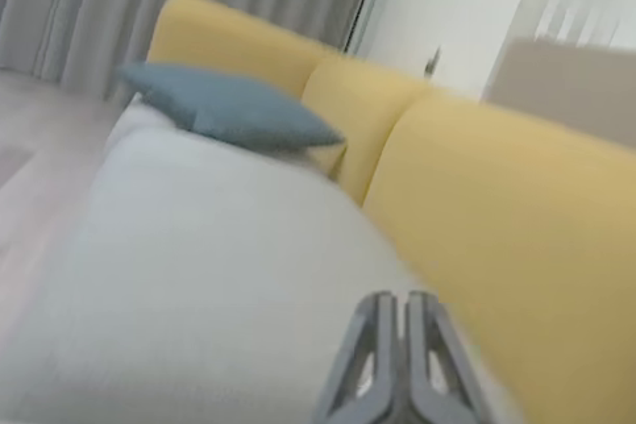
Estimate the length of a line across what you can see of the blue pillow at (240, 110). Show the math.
Physical size: about 59.5 cm
Edge pixels: (126, 79), (343, 139)
Size in pixels = sqrt((343 - 126)^2 + (139 - 79)^2) = 225 px
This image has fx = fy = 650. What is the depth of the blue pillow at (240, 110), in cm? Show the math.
Depth = focal length * physical size / size in pixels = 650 * 59.5 / 225 = 171.9 cm
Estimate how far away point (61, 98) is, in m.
3.043
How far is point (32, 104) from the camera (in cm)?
271.7
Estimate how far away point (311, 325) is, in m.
0.711
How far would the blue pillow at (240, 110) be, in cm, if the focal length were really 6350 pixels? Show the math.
Depth = focal length * physical size / size in pixels = 6350 * 59.5 / 225 = 1679.2 cm
